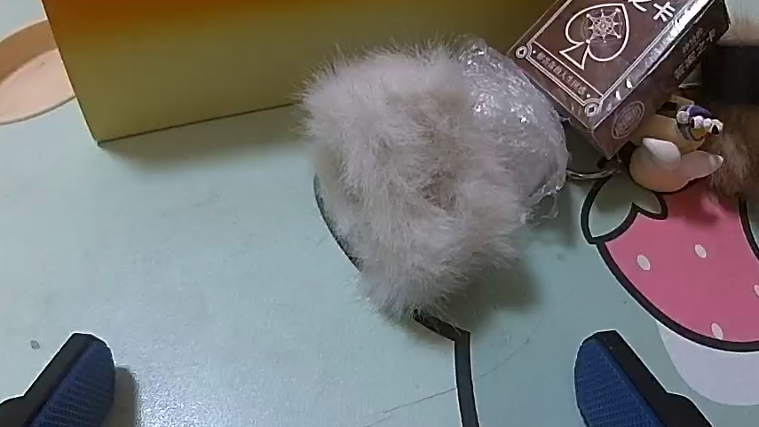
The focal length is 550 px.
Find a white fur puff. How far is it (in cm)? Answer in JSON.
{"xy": [416, 154], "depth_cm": 11.0}
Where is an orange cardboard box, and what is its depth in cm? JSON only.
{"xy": [256, 3], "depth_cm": 14.0}
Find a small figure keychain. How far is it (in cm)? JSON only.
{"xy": [683, 150], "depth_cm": 13.1}
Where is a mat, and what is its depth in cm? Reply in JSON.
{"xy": [185, 288], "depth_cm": 12.6}
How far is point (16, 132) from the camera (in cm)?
16.7
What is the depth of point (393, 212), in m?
0.108
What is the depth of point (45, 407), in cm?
7.9
